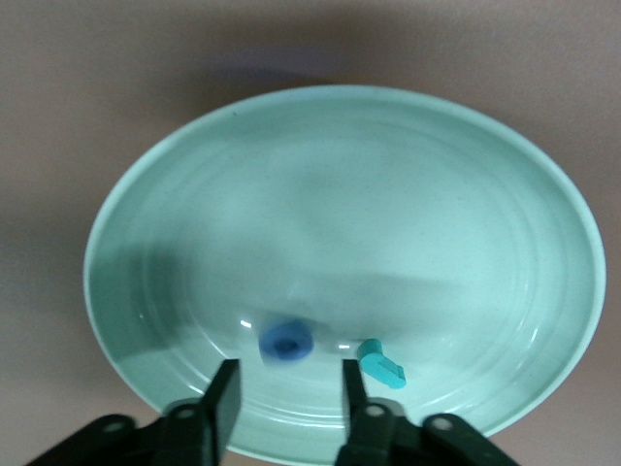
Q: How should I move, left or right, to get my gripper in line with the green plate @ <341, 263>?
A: right
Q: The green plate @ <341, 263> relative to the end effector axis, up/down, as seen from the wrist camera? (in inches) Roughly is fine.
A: 2 inches up
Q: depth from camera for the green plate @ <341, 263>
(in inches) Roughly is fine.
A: ~6 inches
